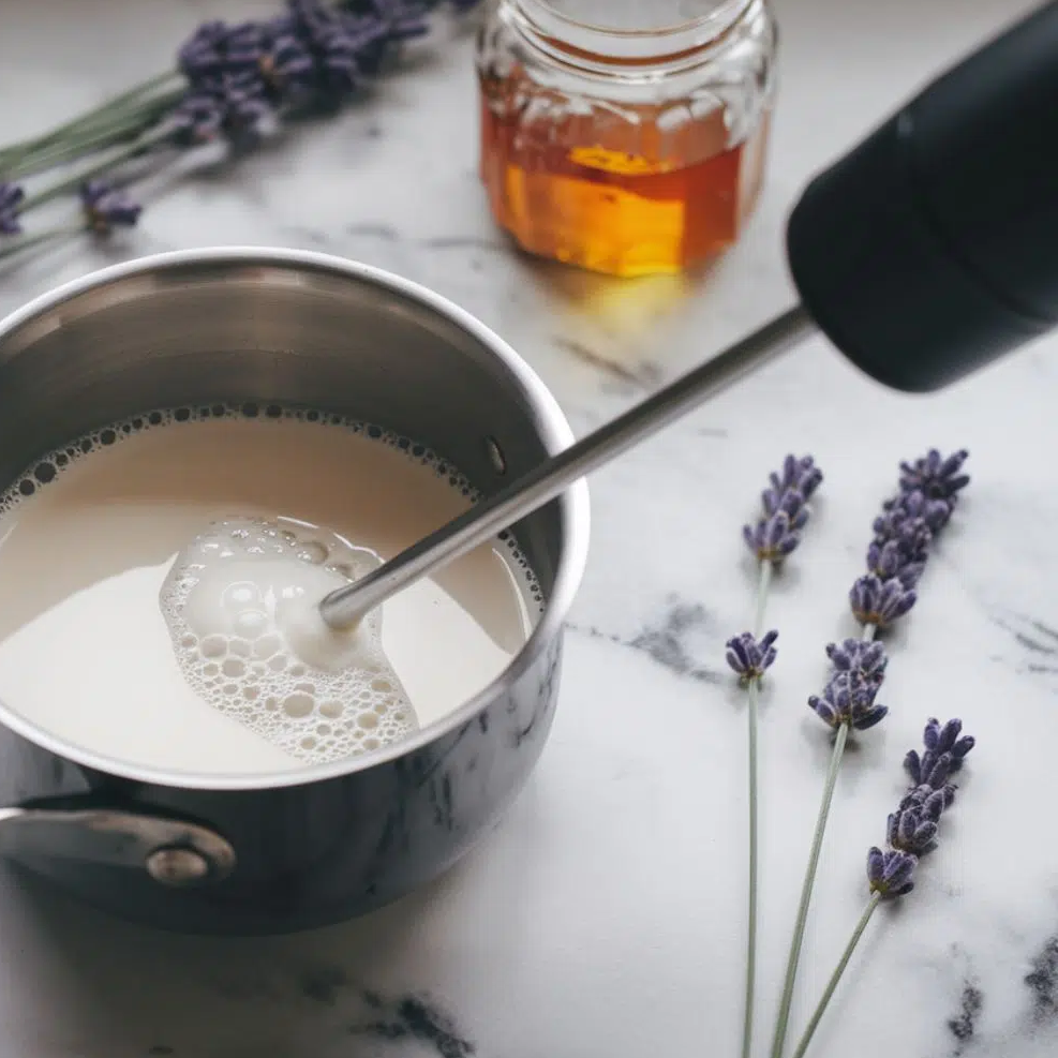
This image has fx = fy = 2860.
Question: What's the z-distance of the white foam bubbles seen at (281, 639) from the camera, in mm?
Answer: approx. 581 millimeters

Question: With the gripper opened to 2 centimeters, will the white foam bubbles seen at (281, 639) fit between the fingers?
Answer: nope

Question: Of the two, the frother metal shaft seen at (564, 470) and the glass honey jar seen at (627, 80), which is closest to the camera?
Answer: the frother metal shaft

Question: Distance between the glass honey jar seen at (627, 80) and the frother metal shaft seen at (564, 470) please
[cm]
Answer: approx. 16.9 centimeters

